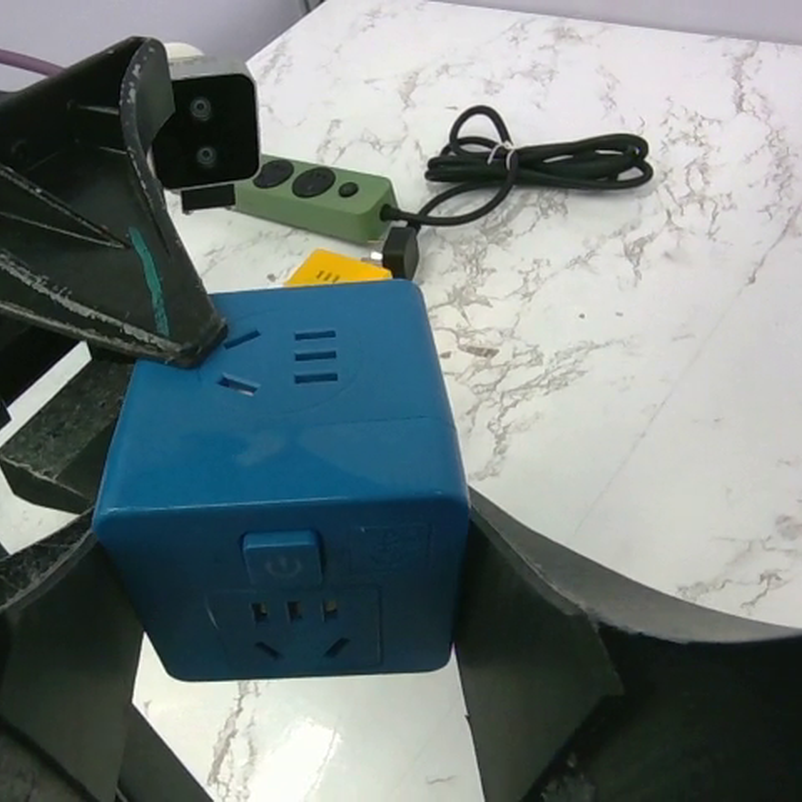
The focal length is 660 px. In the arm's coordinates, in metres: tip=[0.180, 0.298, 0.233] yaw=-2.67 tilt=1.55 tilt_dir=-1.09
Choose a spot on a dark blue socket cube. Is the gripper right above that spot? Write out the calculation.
Dark blue socket cube: at (283, 513)
Going straight down, the gripper lands at: (296, 493)
Offset right in the picture ≈ 0.009 m
Offset up in the picture ≈ -0.028 m
Picture right, in the arm's axes = (cos(yaw), sin(yaw)) = (cos(-2.67), sin(-2.67)) = (-0.891, -0.454)
Picture up, in the arm's axes = (-sin(yaw), cos(yaw)) = (0.454, -0.891)
Move = offset right · picture right + offset up · picture up = 0.009 · (-0.891, -0.454) + (-0.028) · (0.454, -0.891) = (-0.021, 0.021) m
Target = tip + move = (0.180, 0.298) + (-0.021, 0.021) = (0.159, 0.319) m
Length of the move = √((-0.021)² + 0.021²) = 0.030 m
Lined up (within 0.02 m)? 0.030 ≥ 0.02, so no
